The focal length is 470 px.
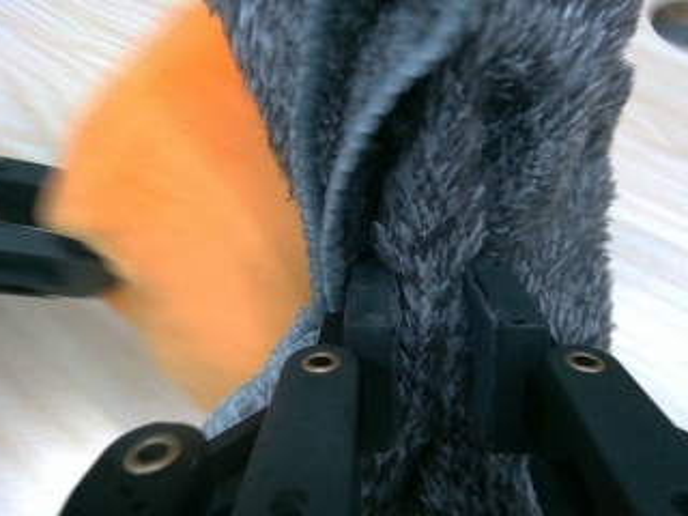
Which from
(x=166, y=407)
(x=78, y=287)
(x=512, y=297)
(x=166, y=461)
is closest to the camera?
(x=166, y=461)

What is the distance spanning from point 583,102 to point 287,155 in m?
0.057

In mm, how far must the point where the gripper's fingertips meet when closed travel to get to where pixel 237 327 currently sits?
46

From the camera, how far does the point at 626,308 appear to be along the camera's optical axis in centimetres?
19.1

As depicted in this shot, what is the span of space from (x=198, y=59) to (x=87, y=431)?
15.8 centimetres

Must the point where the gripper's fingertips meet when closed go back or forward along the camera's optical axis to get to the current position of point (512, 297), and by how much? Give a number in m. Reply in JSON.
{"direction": "back", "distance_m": 0.034}

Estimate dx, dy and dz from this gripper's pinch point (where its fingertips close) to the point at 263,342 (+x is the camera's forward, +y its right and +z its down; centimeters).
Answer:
(0.4, -3.8, 1.4)

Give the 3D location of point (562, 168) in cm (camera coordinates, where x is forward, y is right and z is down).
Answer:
(8.8, 4.3, -1.8)

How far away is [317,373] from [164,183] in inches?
2.58

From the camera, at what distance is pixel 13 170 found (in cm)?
17.2

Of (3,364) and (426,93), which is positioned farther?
(3,364)

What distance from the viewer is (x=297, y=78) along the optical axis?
0.081 metres

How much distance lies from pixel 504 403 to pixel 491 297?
1.7 centimetres

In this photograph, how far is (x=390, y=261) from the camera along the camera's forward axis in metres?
0.089

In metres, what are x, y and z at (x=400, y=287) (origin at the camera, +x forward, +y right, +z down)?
(0.088, 0.011, 0.005)

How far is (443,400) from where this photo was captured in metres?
0.086

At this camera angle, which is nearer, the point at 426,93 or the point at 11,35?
the point at 426,93

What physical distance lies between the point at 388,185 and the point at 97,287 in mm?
108

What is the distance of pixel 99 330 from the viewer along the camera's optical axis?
0.688 ft

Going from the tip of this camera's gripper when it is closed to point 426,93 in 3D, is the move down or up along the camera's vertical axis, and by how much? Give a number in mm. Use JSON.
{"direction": "up", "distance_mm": 35}

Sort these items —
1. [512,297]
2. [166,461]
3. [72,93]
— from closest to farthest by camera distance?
[166,461] < [512,297] < [72,93]

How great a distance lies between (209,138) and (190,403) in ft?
0.412

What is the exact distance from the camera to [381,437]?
7.4 cm

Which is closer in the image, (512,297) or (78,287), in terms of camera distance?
(512,297)

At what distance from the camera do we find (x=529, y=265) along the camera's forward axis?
100 mm

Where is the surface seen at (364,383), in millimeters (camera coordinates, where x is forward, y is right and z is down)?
(73, 3, 20)

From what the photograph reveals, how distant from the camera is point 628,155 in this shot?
22.6 centimetres
